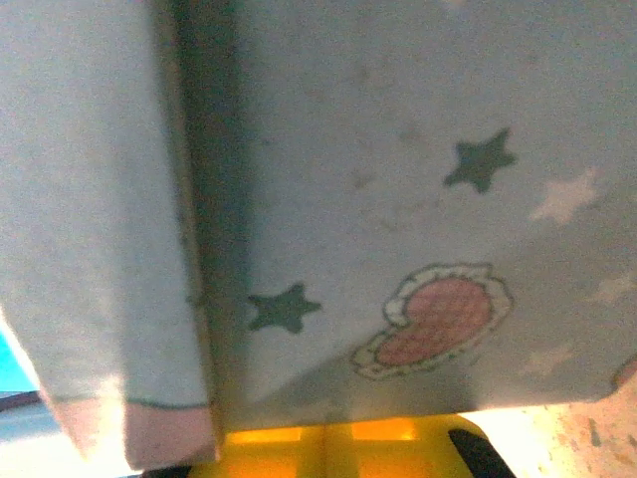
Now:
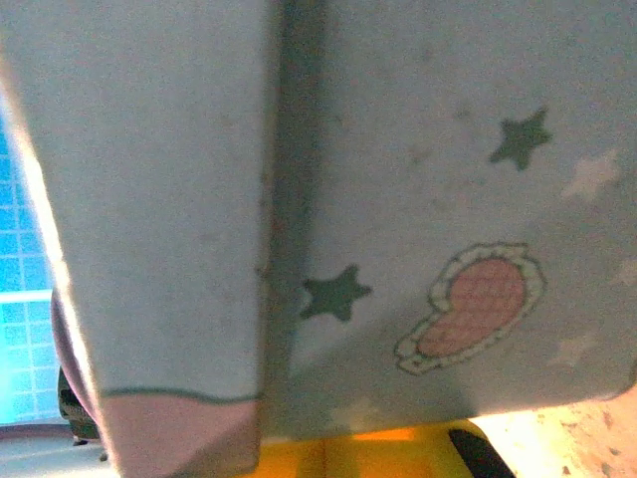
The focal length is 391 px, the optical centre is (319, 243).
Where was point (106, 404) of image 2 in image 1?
moved
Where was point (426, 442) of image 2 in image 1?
on the gripper
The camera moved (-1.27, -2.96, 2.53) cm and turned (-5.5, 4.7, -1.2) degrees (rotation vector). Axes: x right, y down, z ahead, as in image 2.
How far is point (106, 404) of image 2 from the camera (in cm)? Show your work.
Same point in image 1: it moved, so can't triangulate
Depth by eye ≈ 4.8 cm
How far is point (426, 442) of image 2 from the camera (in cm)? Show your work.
Same point in image 1: it moves with the camera, so can't triangulate
Depth by eye ≈ 6.0 cm
